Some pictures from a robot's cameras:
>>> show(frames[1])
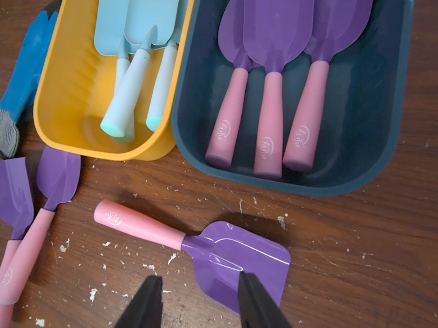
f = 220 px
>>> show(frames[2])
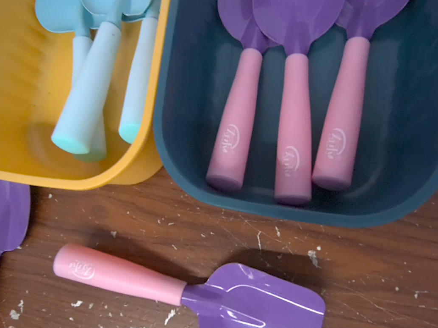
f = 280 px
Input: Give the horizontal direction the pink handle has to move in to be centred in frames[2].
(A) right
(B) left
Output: (A)
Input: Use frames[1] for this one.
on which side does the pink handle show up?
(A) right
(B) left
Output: (B)
